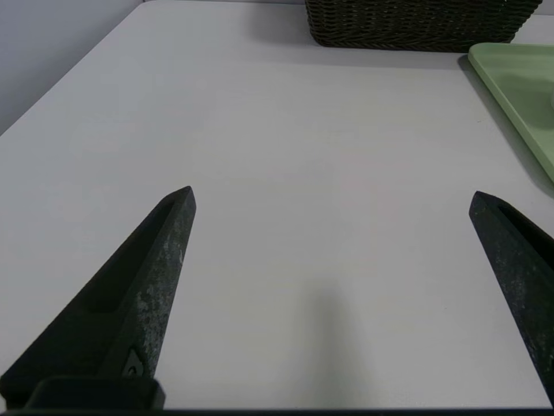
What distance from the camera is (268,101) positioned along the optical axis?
1.133 feet

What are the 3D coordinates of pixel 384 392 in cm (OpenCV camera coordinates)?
(4.7, 8.2, 16.0)

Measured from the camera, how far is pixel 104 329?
0.071m

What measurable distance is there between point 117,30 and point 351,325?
0.466m

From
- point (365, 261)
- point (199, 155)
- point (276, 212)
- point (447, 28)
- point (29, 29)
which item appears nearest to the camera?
point (365, 261)

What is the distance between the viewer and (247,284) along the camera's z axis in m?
0.203

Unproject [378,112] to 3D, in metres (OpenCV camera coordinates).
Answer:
(0.092, -0.086, 0.330)

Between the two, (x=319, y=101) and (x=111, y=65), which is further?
(x=111, y=65)

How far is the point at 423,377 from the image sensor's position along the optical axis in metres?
0.164

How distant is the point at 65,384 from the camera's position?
0.060 meters

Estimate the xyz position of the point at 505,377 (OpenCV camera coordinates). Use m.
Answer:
(0.105, 0.078, 0.162)

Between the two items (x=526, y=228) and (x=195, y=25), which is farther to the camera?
(x=195, y=25)

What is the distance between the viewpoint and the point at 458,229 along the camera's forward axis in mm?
228

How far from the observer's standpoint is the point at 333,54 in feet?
1.386

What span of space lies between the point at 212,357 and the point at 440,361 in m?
0.107

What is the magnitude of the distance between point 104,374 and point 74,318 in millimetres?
15

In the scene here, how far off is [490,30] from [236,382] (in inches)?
17.40

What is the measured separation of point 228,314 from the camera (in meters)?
0.191

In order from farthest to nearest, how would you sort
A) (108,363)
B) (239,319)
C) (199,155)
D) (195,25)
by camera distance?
(195,25)
(199,155)
(239,319)
(108,363)

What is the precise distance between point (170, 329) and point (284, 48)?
1.160 ft

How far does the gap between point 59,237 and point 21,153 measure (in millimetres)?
105

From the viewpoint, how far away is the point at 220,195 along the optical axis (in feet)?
0.838

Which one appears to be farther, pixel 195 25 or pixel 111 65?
pixel 195 25
